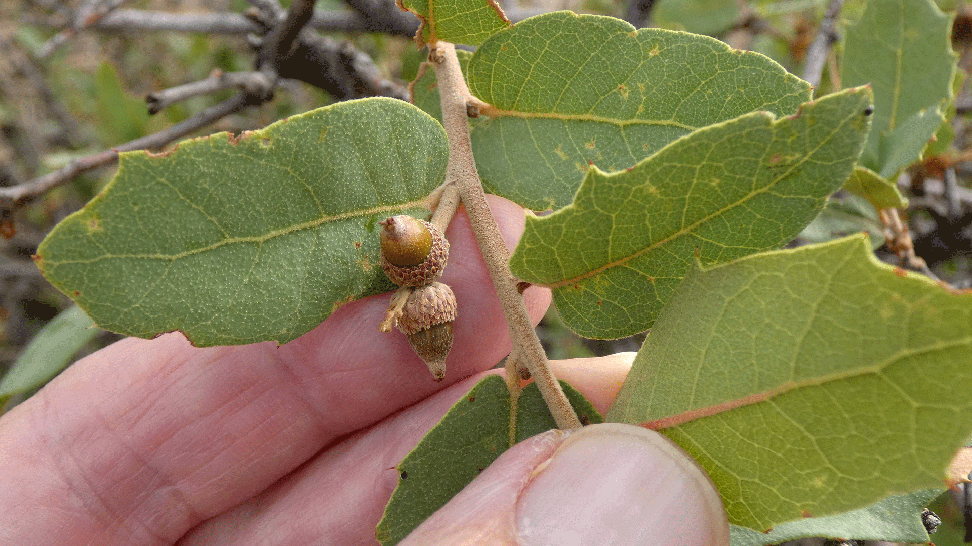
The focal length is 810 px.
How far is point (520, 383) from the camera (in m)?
0.11
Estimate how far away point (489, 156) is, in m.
0.11
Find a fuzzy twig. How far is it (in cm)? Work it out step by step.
Location: (490, 231)
Opposite edges: (432, 45), (560, 426)
Size in the image = sqrt((560 - 432)^2 + (426 - 45)^2) = 402 px
True size ≈ 5.5 cm
Depth = focal length * true size / size in the image = 810 * 5.5 / 402 = 11.1 cm
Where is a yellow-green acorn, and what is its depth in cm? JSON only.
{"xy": [412, 251], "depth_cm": 9.8}
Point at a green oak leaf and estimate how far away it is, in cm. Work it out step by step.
Location: (249, 226)
Opposite edges: (62, 290), (447, 153)
Size in the image = sqrt((447 - 62)^2 + (290 - 153)^2) = 409 px
True size ≈ 4.6 cm
Depth = focal length * true size / size in the image = 810 * 4.6 / 409 = 9.1 cm
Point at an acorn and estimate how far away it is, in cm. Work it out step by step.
Location: (430, 324)
Opposite edges: (429, 284), (436, 380)
Size in the image = sqrt((436 - 429)^2 + (380 - 284)^2) = 96 px
True size ≈ 1.3 cm
Depth = focal length * true size / size in the image = 810 * 1.3 / 96 = 11.0 cm
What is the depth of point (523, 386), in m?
0.11
